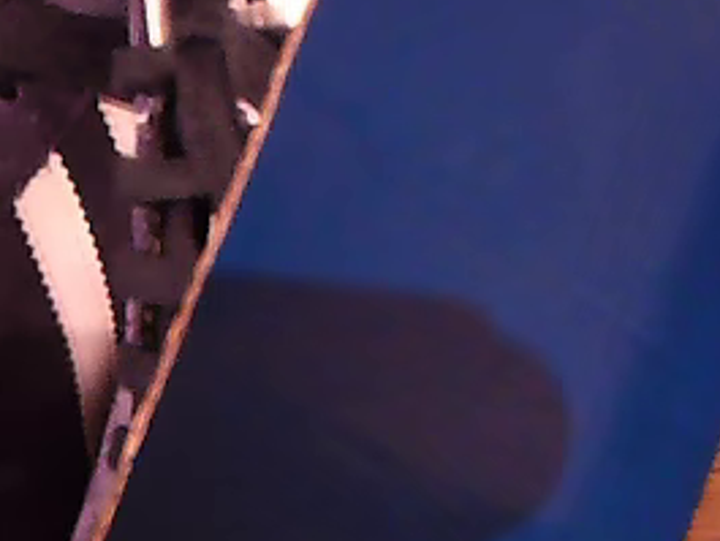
pixel (267,333) depth from viewpoint	0.12 metres
pixel (550,539) distance from viewpoint	0.17 metres
camera range to pixel (531,42)	0.15 metres
camera-to-pixel (107,294) distance	0.22 metres
pixel (232,420) depth	0.12 metres
